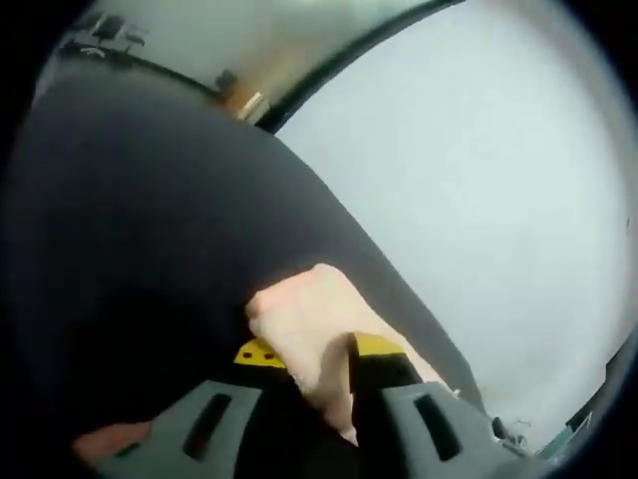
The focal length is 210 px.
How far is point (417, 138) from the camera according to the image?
0.538m

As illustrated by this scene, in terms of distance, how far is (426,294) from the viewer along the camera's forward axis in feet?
2.043

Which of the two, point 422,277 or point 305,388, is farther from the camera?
point 422,277

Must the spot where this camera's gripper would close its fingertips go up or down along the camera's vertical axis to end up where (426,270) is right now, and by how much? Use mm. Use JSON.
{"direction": "down", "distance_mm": 43}

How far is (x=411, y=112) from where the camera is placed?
522 millimetres

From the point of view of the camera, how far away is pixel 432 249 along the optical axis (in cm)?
59.3

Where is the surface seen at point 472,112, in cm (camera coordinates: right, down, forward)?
(47.6, -41.6, 45.9)

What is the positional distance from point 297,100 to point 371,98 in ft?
0.781

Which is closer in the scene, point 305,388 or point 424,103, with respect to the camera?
point 305,388

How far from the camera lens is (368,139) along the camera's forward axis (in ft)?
1.901

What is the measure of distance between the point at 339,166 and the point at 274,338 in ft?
1.967

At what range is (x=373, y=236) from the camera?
2.091ft

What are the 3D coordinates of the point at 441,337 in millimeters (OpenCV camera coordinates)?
(336, 277, 496)

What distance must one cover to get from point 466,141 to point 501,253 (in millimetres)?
385

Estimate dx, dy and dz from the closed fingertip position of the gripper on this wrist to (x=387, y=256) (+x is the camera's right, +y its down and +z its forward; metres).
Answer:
(0.198, -0.002, 0.512)

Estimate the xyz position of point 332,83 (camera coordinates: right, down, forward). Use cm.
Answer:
(2.7, -52.4, 55.8)

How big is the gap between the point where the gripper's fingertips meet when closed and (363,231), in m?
0.500

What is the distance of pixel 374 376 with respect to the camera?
6.8 cm

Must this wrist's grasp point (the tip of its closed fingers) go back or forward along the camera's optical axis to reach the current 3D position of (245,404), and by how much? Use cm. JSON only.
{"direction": "back", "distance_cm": 7.3}

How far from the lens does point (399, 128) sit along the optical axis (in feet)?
1.790

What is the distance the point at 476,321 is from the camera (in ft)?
1.907

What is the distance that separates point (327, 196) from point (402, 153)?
0.268 metres

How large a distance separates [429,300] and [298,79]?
2.725ft

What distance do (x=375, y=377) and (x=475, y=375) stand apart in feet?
3.263

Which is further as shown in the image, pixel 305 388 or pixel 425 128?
pixel 425 128
